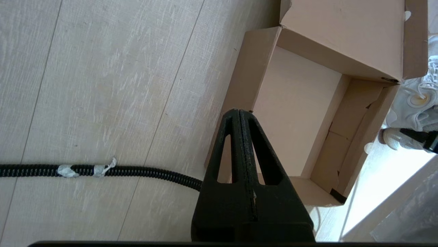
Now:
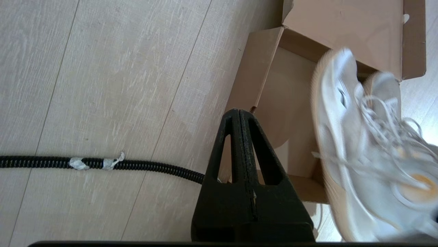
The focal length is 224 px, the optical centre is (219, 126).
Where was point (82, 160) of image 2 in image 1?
[72, 167]
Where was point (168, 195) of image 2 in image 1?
[163, 200]
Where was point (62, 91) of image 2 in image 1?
[47, 96]
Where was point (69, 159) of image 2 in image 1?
[57, 166]
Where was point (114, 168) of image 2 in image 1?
[105, 175]
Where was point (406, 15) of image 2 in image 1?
[408, 12]
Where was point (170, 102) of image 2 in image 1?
[163, 105]
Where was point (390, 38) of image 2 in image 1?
[391, 36]
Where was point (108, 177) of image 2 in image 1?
[99, 184]
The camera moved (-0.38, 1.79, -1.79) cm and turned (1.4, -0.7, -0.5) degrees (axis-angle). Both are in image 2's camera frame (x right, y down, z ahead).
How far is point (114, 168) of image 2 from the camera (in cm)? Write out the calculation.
In image 1: (105, 175)
Lens distortion: small
Without the rotation = (105, 175) rotated by (-1.4, 0.7, 0.5) degrees = (107, 179)
Shift in y = 179 - 168 = 11 px
Pixels from centre = 179 - 126 = 53 px
Depth = (focal length * move down - pixels from centre * move ahead) / shift = (224 * 1.79 - 53 * (-1.79)) / 11 = (400.96 - (-94.87)) / 11 = 495.83 / 11 = 45.1 cm
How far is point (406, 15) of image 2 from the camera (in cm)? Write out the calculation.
In image 1: (408, 12)
Lens distortion: small
Without the rotation = (408, 12) rotated by (-1.4, 0.7, 0.5) degrees = (411, 19)
Shift in x = 411 - 406 = 5 px, too small to triangulate
Depth by eye: about 49.4 cm
